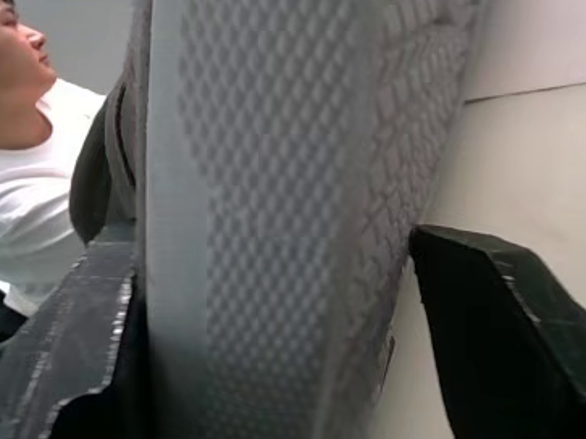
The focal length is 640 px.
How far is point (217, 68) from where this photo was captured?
6.1 centimetres

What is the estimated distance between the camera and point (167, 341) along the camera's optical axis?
67 mm

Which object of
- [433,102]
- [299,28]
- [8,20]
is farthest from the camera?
[8,20]

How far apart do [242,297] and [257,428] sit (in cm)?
1.6

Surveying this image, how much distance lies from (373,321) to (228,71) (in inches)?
1.38

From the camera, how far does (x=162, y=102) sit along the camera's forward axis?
6.3cm

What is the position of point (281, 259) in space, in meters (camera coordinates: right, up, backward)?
(-0.001, -0.004, -0.063)

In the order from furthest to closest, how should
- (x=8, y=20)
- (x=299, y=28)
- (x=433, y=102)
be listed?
(x=8, y=20)
(x=433, y=102)
(x=299, y=28)

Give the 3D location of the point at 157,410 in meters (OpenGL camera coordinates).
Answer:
(-0.015, -0.021, -0.069)

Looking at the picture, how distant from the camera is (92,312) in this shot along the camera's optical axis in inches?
2.53

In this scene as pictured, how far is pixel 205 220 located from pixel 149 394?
2.1 cm

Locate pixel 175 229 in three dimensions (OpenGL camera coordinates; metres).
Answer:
(-0.012, -0.001, -0.064)

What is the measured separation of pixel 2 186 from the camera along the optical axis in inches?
34.51

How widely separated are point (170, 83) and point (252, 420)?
1.46 inches

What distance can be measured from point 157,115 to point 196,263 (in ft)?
0.05

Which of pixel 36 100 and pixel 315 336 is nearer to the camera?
pixel 315 336

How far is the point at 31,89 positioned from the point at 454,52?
919 mm

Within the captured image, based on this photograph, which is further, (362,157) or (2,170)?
(2,170)

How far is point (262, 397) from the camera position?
6.8 centimetres

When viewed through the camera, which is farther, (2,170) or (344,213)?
(2,170)

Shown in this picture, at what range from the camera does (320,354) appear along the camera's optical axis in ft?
0.22

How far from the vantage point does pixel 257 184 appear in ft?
0.20

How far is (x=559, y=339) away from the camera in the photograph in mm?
67
